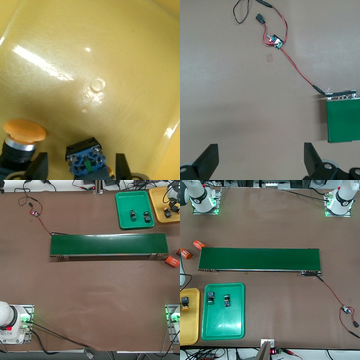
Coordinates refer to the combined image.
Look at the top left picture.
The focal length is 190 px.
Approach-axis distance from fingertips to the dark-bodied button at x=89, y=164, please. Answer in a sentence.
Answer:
To be level with the dark-bodied button at x=89, y=164, the gripper must still advance 1.8 cm.
